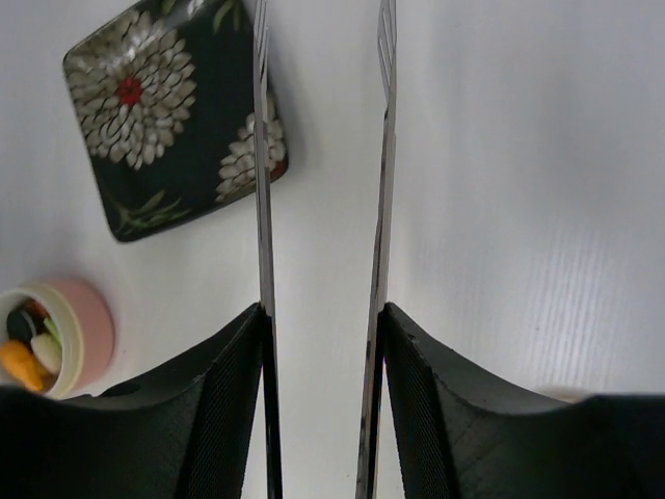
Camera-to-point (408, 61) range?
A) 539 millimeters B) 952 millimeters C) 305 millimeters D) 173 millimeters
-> C
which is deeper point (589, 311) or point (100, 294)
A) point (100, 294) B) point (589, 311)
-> A
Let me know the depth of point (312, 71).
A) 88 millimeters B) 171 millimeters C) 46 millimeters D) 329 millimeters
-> D
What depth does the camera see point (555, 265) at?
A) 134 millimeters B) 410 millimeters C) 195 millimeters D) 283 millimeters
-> D
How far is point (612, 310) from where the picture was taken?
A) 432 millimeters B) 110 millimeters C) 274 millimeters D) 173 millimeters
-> C
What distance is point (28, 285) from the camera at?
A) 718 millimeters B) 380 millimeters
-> B
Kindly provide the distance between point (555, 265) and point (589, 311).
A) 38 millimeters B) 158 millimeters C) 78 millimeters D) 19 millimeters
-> A
